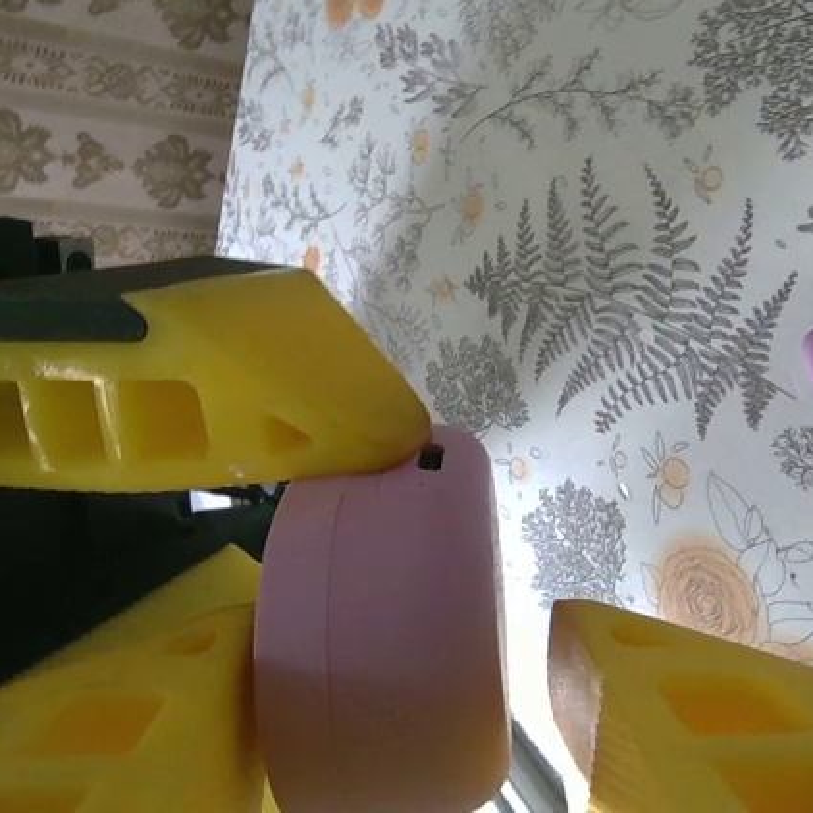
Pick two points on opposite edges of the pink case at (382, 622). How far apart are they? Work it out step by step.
Physical span ≈ 2.6 cm
Opposite edges: (258, 630), (502, 616)
Span in the image = sqrt((502 - 258)^2 + (630 - 616)^2) = 244 px
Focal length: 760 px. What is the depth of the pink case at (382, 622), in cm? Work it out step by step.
Depth = focal length * physical span / span in the image = 760 * 2.6 / 244 = 8.1 cm
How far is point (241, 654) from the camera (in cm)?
7.8
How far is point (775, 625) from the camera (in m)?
0.230
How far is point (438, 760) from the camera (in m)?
0.078
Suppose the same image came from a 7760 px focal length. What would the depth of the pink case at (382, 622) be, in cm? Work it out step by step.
Depth = focal length * physical span / span in the image = 7760 * 2.6 / 244 = 82.7 cm
